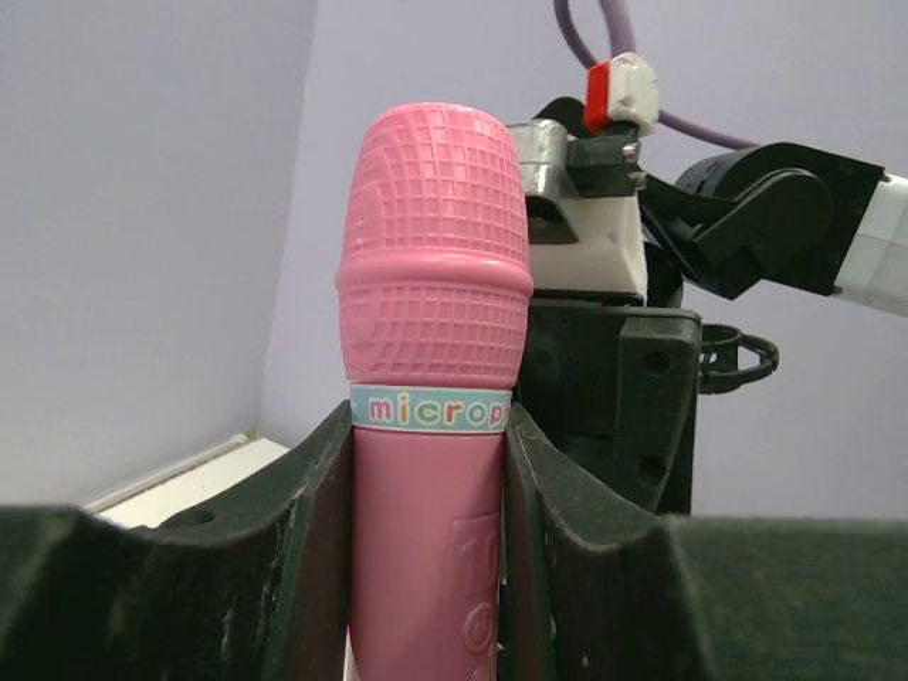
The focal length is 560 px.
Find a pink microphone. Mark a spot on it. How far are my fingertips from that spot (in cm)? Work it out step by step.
Where the fingertips would meet: at (434, 417), depth ≈ 14.9 cm
Pink microphone: at (433, 277), depth ≈ 10.4 cm
Ahead = object depth - fingertip depth = 10.4 - 14.9 = -4.5 cm
Right of the fingertips ≈ 0.2 cm
Down from the fingertips ≈ -3.2 cm
Distance = √(ahead² + right² + down²) = √((-4.5)² + 0.2² + (-3.2)²) = 5.5 cm
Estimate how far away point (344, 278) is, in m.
0.112
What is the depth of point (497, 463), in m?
0.116
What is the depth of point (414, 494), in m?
0.108
